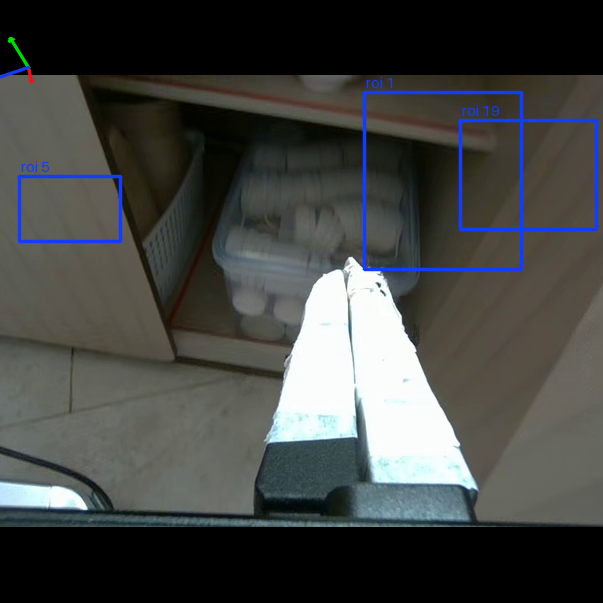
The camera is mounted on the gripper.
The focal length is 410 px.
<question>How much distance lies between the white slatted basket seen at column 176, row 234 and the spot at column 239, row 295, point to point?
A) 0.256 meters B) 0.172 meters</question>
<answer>B) 0.172 meters</answer>
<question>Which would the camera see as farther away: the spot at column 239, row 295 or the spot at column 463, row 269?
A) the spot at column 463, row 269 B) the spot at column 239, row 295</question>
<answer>B) the spot at column 239, row 295</answer>
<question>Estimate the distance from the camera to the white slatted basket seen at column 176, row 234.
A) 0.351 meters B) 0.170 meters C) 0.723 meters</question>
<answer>C) 0.723 meters</answer>
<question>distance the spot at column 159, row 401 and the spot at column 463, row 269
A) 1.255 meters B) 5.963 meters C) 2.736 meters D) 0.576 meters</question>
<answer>D) 0.576 meters</answer>
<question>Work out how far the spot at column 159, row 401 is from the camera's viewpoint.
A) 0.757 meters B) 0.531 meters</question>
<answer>A) 0.757 meters</answer>
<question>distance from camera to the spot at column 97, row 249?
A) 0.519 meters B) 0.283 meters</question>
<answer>A) 0.519 meters</answer>
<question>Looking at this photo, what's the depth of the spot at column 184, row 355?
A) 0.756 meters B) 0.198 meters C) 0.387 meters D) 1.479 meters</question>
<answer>A) 0.756 meters</answer>
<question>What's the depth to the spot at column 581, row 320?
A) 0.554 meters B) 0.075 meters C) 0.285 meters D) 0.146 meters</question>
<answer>C) 0.285 meters</answer>
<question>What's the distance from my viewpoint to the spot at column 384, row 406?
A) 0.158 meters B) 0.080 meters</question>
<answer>B) 0.080 meters</answer>
